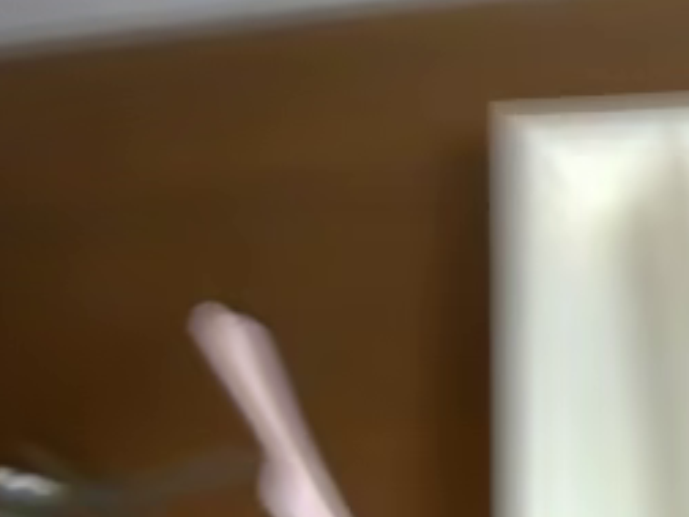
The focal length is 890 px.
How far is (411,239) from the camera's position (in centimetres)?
48.0

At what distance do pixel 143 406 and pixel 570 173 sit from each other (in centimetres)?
24.1

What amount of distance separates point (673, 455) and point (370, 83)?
0.299 meters

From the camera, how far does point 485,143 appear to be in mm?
511

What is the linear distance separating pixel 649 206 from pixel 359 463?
0.196 m

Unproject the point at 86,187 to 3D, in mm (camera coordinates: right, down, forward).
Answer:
(-145, -40, 555)

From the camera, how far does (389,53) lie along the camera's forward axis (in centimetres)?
57.6

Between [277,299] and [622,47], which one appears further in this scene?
[622,47]

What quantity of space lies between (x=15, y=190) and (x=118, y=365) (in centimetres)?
15.5

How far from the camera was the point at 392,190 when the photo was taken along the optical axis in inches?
19.83

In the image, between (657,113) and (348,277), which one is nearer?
(657,113)

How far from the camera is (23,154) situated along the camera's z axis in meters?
0.584

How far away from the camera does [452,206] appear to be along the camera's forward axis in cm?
48.7

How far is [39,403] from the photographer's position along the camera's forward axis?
18.42 inches

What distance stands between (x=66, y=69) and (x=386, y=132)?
0.228m

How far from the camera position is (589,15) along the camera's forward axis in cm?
56.0

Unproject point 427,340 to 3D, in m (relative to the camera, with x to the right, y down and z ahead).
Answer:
(0.042, 0.041, 0.439)

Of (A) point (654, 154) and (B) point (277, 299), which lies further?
(B) point (277, 299)

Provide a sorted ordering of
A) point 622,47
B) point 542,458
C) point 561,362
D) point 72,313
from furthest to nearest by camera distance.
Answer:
point 622,47 > point 72,313 > point 561,362 > point 542,458

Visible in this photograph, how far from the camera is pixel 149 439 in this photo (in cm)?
44.1

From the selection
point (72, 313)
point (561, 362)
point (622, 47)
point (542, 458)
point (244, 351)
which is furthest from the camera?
point (622, 47)

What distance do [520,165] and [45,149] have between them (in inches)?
11.91

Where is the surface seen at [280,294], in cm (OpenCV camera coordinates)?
(-3.1, 1.9, 47.7)
